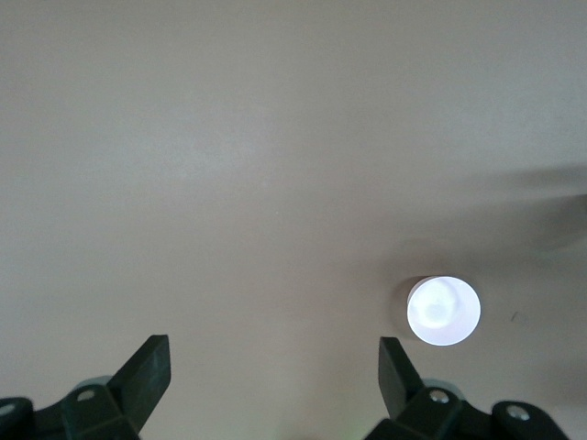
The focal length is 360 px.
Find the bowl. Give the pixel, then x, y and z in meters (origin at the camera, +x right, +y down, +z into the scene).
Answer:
[444, 311], at (0.258, 0.152, 0.618)

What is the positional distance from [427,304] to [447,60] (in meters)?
0.41

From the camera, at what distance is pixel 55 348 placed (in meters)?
0.67

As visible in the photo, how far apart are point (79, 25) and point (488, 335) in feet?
2.90

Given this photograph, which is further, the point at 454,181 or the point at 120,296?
the point at 120,296

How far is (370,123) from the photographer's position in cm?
58.8

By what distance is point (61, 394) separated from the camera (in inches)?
26.77

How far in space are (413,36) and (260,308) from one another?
52.4 cm

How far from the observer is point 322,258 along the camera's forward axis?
0.62 metres

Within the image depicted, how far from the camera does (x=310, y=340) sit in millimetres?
643

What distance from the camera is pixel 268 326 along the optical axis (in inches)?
25.30

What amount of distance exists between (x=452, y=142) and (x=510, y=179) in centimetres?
11.6

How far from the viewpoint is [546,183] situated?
588mm

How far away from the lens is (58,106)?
608 millimetres

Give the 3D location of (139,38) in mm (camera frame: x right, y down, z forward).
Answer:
(-261, -308, 587)

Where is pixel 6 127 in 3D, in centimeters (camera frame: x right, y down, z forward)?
(-50.6, -16.8, 61.7)

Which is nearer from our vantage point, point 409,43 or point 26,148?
point 409,43
